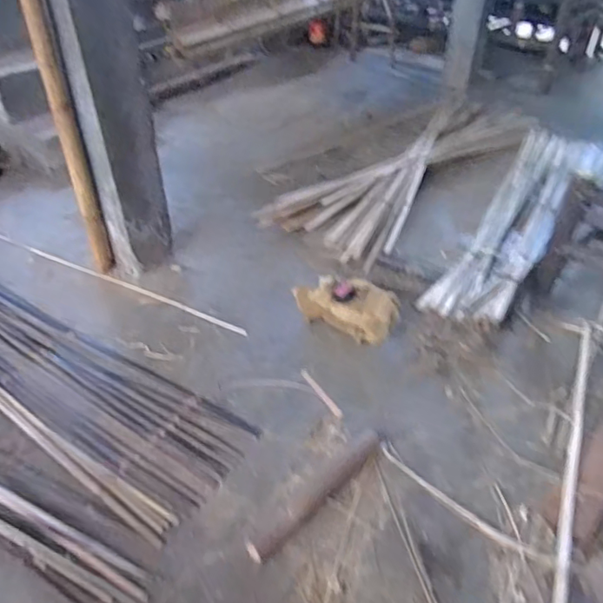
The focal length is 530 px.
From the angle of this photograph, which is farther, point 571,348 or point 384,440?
point 571,348

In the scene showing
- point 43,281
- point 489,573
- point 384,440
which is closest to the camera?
point 489,573

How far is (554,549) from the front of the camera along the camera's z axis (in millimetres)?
1280

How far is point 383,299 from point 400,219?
2.208ft

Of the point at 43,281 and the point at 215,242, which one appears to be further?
the point at 215,242

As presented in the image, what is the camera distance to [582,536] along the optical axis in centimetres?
127.6

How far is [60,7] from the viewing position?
4.883 feet

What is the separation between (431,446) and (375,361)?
349 millimetres

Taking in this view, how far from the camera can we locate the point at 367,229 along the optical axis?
2.20m

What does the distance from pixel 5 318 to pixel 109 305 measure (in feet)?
1.20

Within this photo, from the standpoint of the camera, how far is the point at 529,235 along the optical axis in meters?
2.17

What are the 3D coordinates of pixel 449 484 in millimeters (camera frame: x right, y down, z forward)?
(396, 490, 1418)

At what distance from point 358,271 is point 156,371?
857 mm

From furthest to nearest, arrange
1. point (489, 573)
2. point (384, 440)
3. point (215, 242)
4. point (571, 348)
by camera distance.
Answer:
point (215, 242) → point (571, 348) → point (384, 440) → point (489, 573)

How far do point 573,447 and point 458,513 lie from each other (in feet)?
1.29

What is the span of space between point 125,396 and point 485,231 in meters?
1.53

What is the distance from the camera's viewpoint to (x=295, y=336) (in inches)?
73.82

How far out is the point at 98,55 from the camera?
62.26 inches

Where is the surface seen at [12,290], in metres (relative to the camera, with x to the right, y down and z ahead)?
(-1.108, -0.040, 2.008)

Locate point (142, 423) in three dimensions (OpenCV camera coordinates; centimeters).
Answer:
(-48.0, 36.9, 158.2)

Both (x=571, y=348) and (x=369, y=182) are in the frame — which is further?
(x=369, y=182)

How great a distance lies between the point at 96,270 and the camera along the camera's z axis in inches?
83.66

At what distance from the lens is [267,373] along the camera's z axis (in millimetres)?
1722
